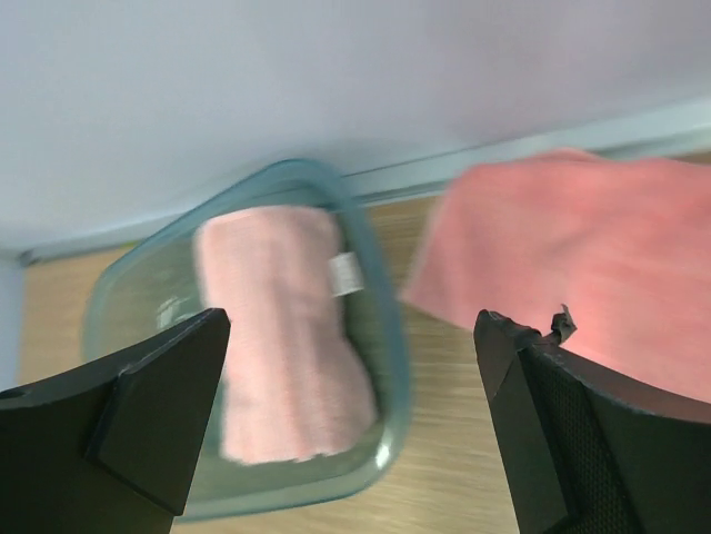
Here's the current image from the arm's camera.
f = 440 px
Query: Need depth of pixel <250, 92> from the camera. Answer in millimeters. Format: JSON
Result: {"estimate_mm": 242}
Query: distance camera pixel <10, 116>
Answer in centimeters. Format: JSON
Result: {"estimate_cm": 26.3}
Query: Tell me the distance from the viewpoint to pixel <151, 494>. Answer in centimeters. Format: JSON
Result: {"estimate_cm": 9.5}
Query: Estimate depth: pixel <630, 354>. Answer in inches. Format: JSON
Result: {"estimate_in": 10.5}
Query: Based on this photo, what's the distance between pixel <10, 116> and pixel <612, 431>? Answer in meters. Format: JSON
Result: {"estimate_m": 0.339}
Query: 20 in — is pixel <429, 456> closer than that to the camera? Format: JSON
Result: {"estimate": true}
